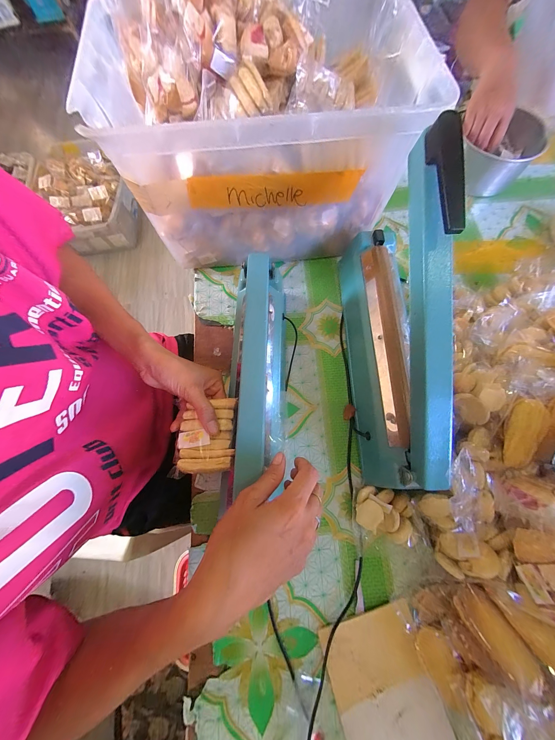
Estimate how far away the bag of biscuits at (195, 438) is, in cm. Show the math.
Edge pixels: (212, 399), (211, 474)
Real size ≈ 8.7 cm
Size in the image = √((212 − 211)² + (474 − 399)²) = 75 px
Focal length ≈ 240 px
Depth = focal length × real size / size in the image = 240 × 8.7 / 75 = 27.8 cm
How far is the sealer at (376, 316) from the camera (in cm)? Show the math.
Edge pixels: (446, 110), (423, 492)
Real size ≈ 46.9 cm
Size in the image = √((446 − 423)² + (492 − 110)²) = 383 px
Depth = focal length × real size / size in the image = 240 × 46.9 / 383 = 29.4 cm
